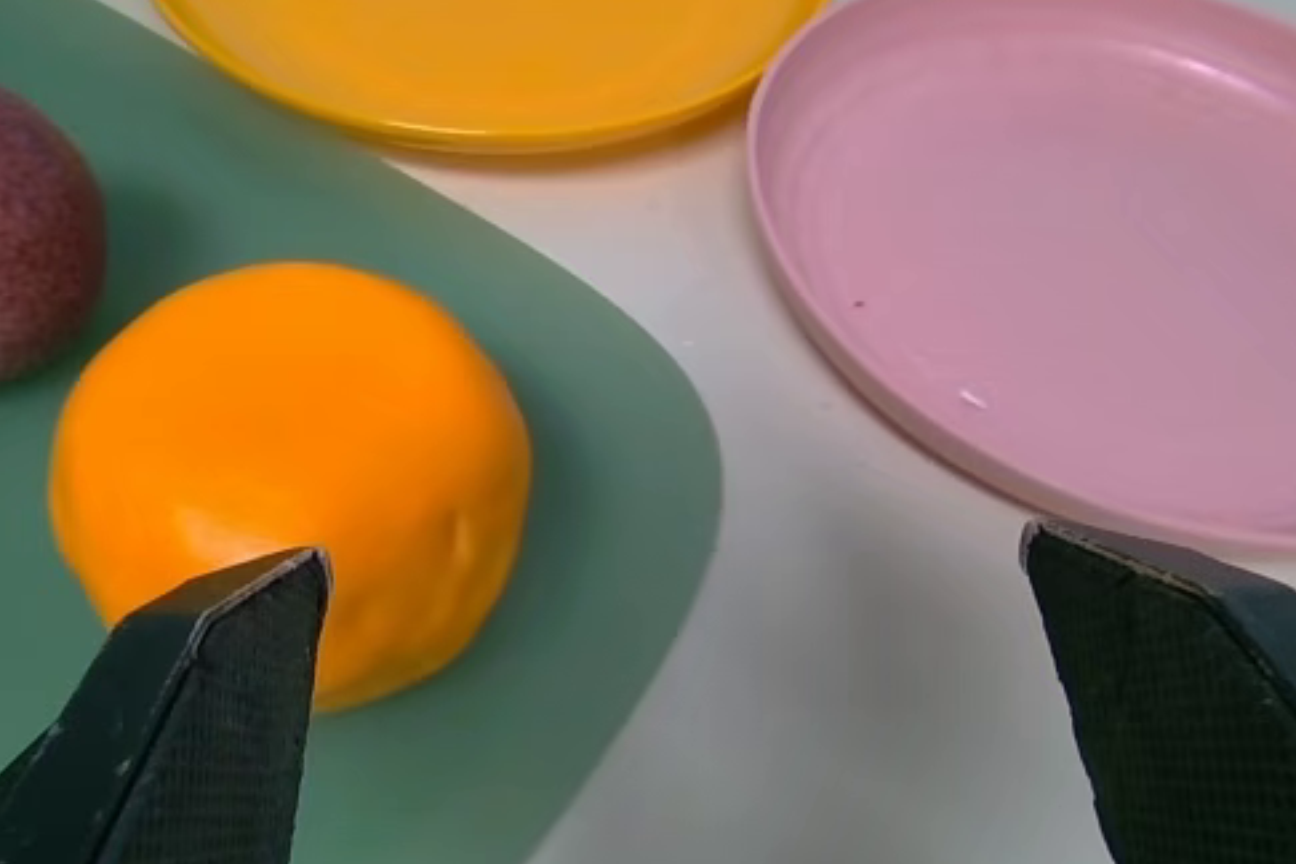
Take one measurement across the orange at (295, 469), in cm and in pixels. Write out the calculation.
Real size ≈ 7.0 cm
Endpoints: (79, 384), (515, 556)
Size in the image = √((515 − 79)² + (556 − 384)²) = 469 px
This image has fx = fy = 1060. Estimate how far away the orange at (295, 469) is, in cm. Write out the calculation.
Distance from the camera = focal length × real size / size in the image = 1060 × 7.0 / 469 = 15.8 cm
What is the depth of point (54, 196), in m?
0.19
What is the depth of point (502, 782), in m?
0.18
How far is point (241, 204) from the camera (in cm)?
25.8
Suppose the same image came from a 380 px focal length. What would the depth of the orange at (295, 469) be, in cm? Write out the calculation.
Distance from the camera = focal length × real size / size in the image = 380 × 7.0 / 469 = 5.7 cm
